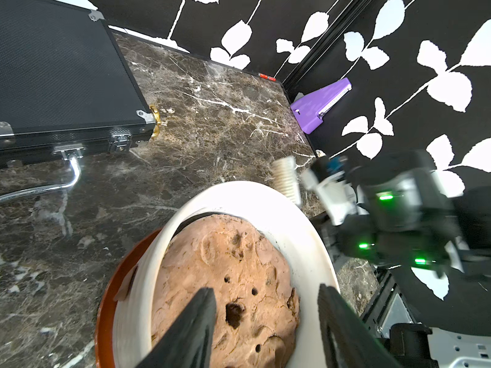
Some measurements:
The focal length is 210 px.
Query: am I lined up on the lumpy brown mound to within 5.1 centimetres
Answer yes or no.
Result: no
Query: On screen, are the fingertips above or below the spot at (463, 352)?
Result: above
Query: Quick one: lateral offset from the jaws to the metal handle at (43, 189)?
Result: left by 26.0 centimetres
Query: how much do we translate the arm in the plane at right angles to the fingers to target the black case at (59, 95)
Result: left by 24.6 centimetres; up by 6.0 centimetres
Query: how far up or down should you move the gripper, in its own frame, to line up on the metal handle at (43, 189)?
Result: down by 3.2 centimetres
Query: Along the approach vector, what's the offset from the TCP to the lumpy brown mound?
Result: 9.7 centimetres
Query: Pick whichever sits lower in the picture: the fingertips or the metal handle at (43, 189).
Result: the fingertips
